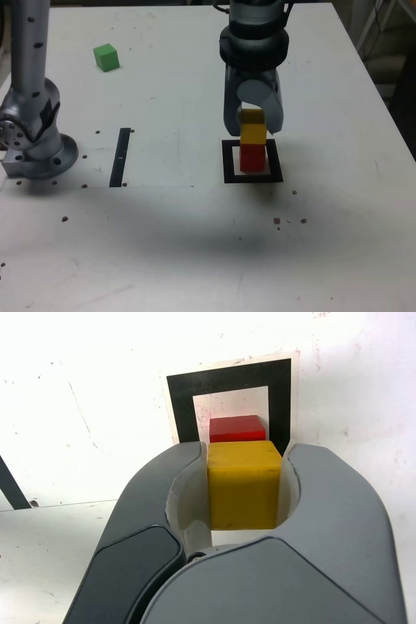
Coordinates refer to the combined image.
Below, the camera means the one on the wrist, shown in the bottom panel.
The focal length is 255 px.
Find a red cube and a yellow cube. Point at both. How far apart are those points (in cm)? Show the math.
Red cube: at (237, 429), depth ≈ 18.5 cm
Yellow cube: at (244, 483), depth ≈ 11.7 cm
Difference in the image plane ≈ 3.6 cm
Depth difference = 18.5 − 11.7 = 6.8 cm
Total distance = √(difference in the image plane² + depth difference²) = √(3.6² + 6.8²) = 7.7 cm
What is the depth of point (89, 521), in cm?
27.2
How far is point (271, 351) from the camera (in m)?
0.191
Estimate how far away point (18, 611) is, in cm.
35.2
